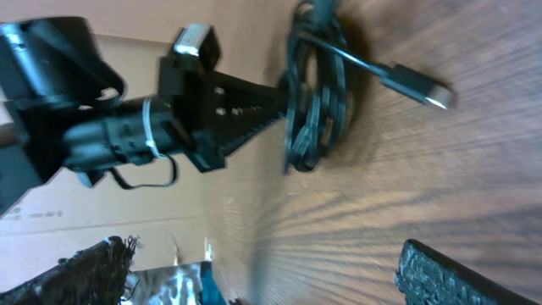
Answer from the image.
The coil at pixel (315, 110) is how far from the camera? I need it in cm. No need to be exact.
18 centimetres.
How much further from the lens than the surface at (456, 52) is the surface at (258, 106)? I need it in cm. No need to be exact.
13 centimetres.
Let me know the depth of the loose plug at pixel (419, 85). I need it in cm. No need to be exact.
13 centimetres.
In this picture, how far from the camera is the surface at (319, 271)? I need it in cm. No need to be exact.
23 centimetres.
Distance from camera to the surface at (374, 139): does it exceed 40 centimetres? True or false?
False.
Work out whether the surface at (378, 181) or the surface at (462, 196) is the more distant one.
The surface at (378, 181).
